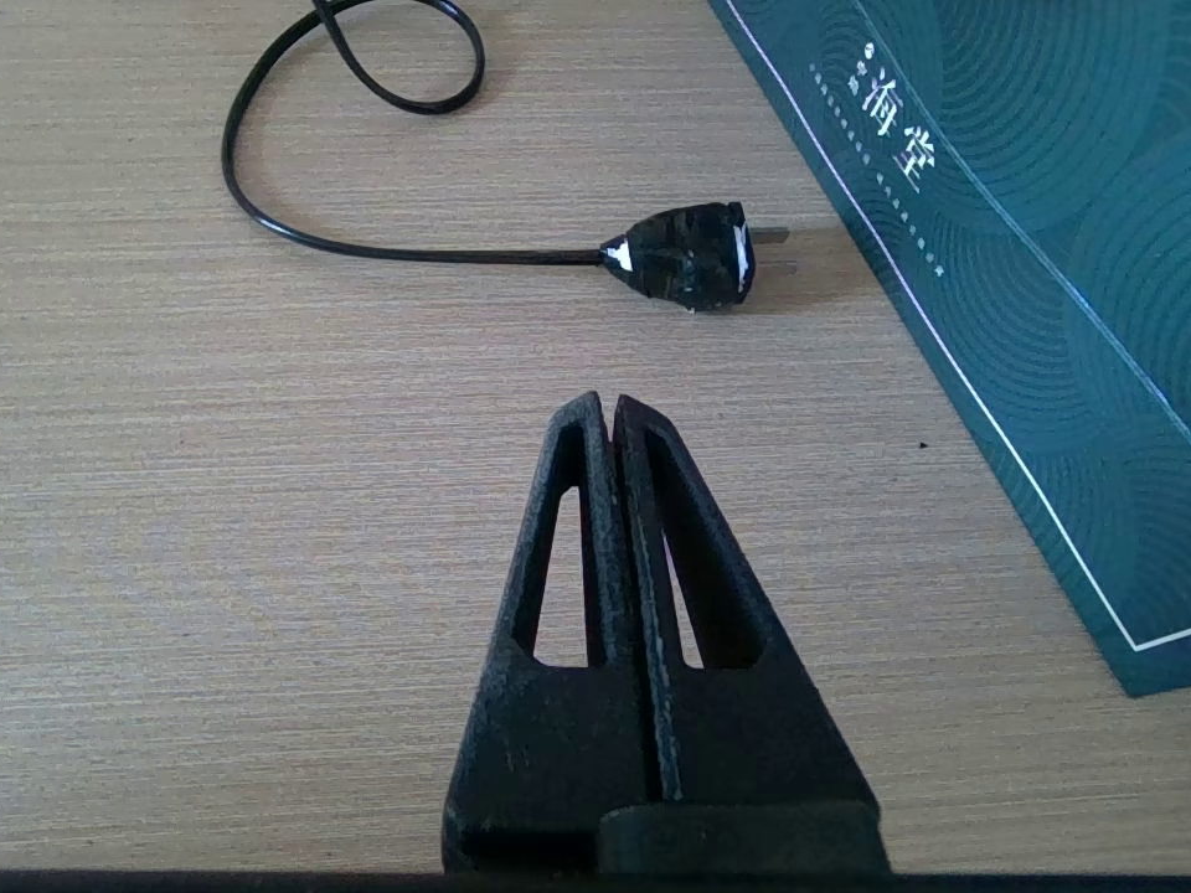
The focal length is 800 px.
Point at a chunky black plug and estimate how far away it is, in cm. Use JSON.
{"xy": [684, 256], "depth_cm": 25.3}
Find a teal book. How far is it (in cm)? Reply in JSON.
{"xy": [1065, 150], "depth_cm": 20.3}
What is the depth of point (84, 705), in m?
0.207
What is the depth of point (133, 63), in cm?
29.9
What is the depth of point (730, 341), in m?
0.266
